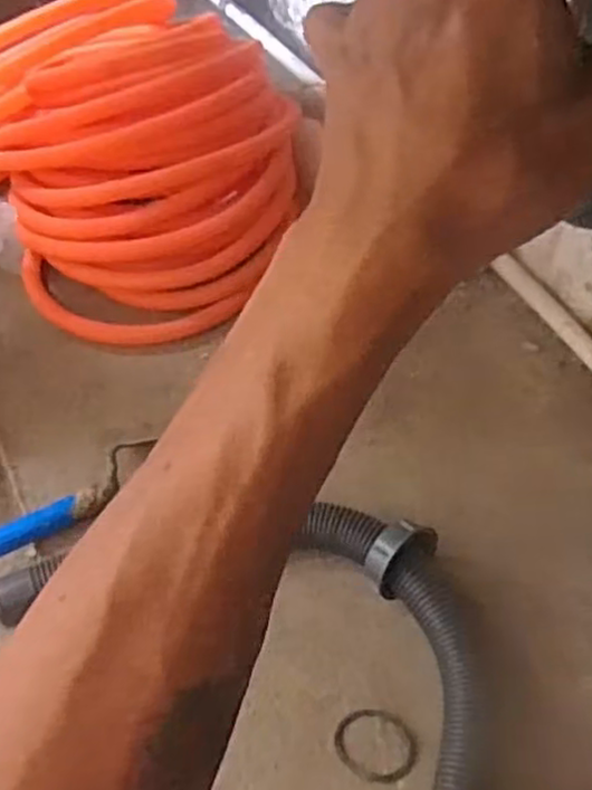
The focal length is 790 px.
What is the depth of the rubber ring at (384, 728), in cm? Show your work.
Opposite edges: (332, 747), (419, 747)
Actual span ≈ 6.8 cm
Span in the image = 419 - 332 = 87 px
Distance from the camera = focal length * actual span / span in the image = 790 * 6.8 / 87 = 61.7 cm
